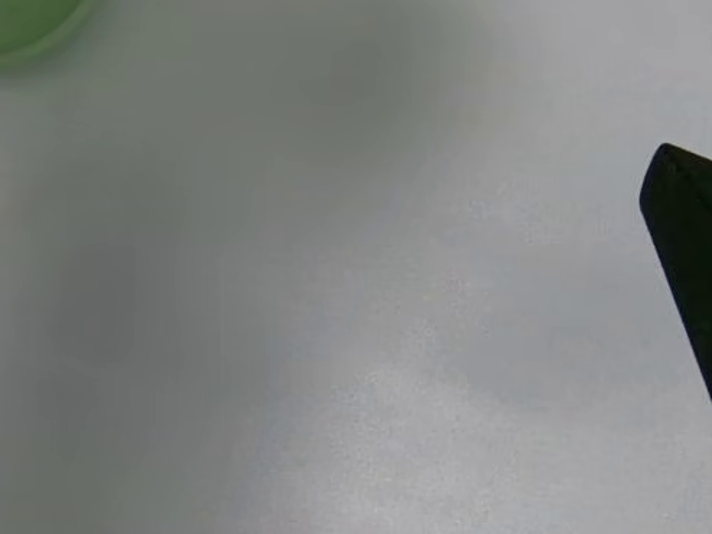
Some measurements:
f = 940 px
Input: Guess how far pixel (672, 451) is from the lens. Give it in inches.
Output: About 9.9 in from the camera.
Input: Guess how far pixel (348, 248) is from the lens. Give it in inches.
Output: About 9.4 in from the camera.
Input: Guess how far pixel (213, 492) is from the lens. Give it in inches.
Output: About 9.6 in from the camera.
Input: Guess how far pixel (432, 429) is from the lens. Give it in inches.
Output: About 9.7 in from the camera.
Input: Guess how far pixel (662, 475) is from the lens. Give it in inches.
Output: About 9.9 in from the camera.
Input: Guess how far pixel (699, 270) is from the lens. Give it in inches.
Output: About 4.4 in from the camera.
